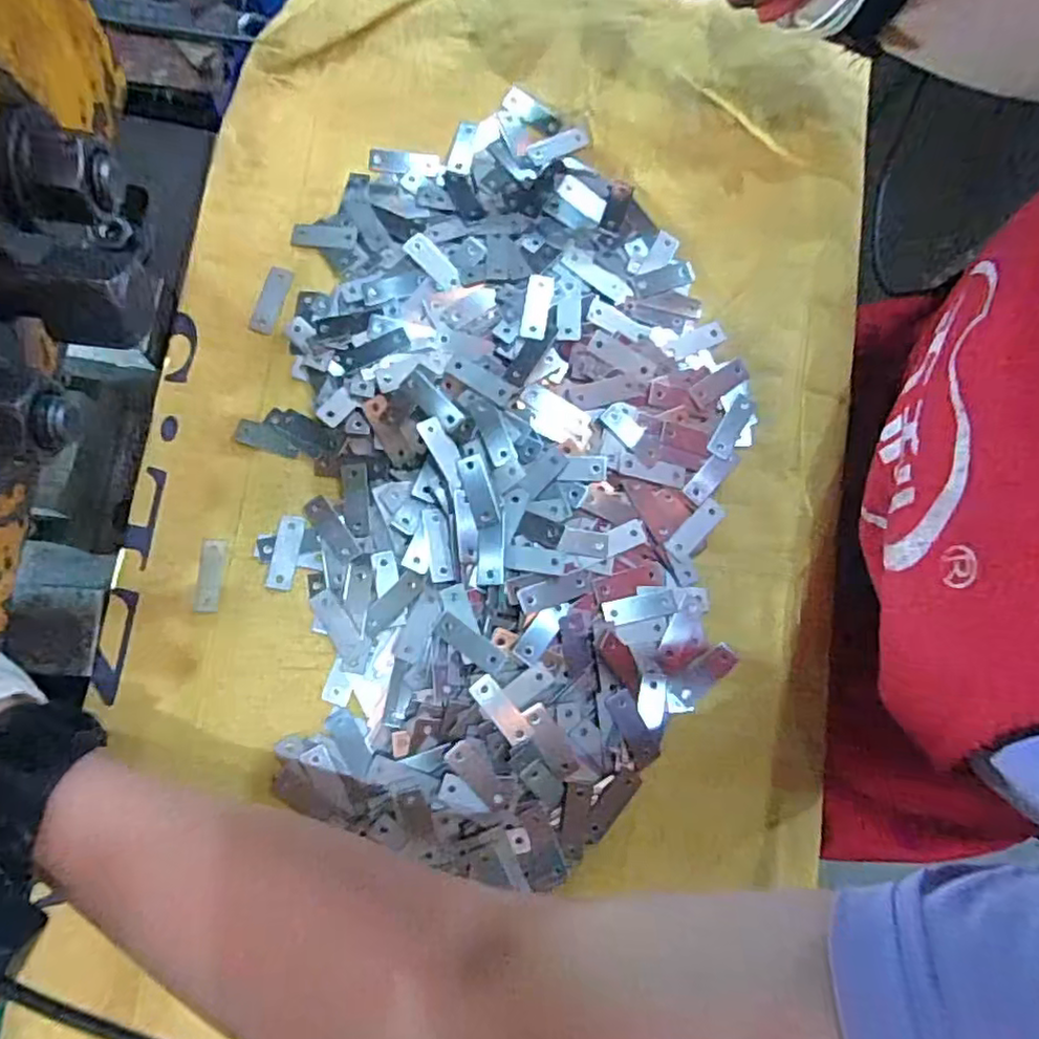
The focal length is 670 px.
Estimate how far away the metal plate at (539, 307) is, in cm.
33.4
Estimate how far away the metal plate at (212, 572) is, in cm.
31.9
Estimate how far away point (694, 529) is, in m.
0.33
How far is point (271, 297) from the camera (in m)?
0.34
